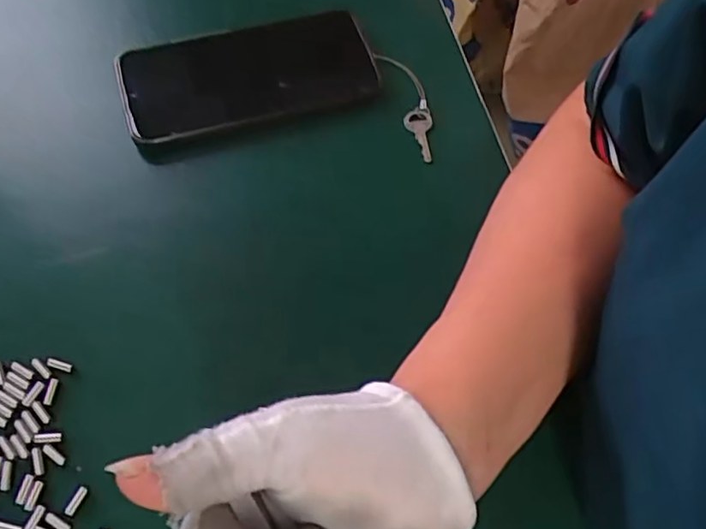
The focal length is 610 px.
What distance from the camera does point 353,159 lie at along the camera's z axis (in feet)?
1.28

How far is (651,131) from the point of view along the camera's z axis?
9.91 inches

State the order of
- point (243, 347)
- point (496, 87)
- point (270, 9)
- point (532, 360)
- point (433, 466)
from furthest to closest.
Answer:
point (496, 87) → point (270, 9) → point (243, 347) → point (532, 360) → point (433, 466)

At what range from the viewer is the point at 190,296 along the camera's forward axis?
0.35m

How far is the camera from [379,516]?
217mm

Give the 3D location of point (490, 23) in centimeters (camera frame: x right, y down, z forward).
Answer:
(26.1, -45.8, 116.6)

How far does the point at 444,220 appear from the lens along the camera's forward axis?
38.1cm

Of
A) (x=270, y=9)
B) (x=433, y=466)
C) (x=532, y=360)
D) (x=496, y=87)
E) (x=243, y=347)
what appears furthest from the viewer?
(x=496, y=87)

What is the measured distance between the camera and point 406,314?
36.4 centimetres

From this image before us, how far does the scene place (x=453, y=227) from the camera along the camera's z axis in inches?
14.98

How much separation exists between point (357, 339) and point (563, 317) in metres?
0.13

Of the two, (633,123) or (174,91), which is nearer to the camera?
(633,123)

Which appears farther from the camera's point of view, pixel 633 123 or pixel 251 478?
pixel 633 123

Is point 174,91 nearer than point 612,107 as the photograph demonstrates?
No

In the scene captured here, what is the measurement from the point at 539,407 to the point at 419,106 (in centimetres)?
20.9

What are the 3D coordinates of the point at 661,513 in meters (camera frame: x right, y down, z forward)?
(0.110, 0.089, 0.220)

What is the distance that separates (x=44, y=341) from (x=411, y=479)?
0.21 m

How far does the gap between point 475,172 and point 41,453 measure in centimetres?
28.7

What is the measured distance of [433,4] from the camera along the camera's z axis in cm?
41.2

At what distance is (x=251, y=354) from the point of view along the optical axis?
35.6 cm

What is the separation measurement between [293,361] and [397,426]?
149mm

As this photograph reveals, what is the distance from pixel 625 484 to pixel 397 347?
0.476ft

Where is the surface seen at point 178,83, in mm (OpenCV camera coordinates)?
(-109, -114, 384)
